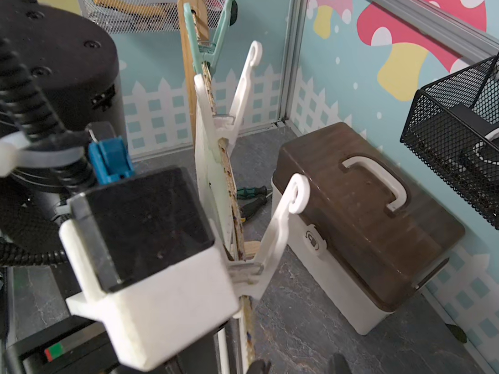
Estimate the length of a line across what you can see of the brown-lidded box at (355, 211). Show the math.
Actual span ~ 18.2 cm
Edge pixels: (325, 240), (400, 171)
Span in the image = sqrt((400 - 325)**2 + (240 - 171)**2) = 102 px
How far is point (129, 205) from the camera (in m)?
0.085
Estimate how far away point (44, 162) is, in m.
0.095
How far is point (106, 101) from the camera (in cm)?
14.5
